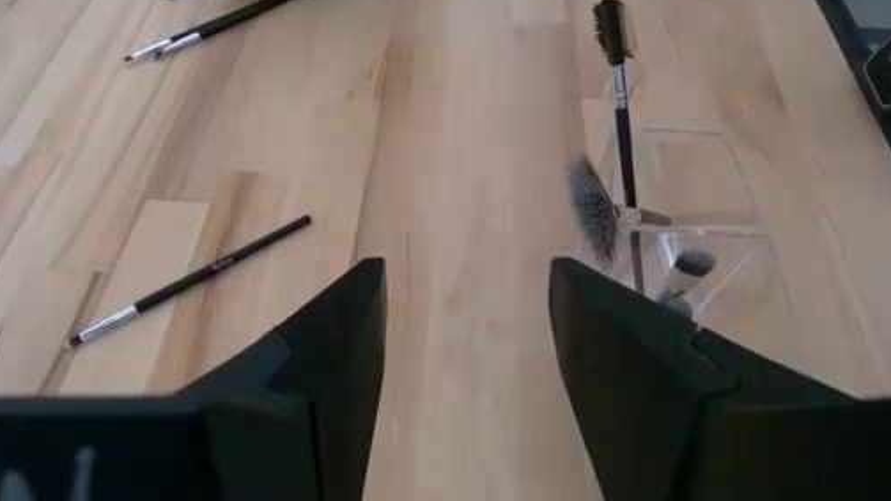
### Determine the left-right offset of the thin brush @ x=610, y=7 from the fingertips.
Around 7.6 centimetres to the right.

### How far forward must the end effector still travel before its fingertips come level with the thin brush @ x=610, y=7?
Roughly 17.4 centimetres ahead of the tips.

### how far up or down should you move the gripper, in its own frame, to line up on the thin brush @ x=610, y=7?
It's 4.4 centimetres up in the gripper's frame.

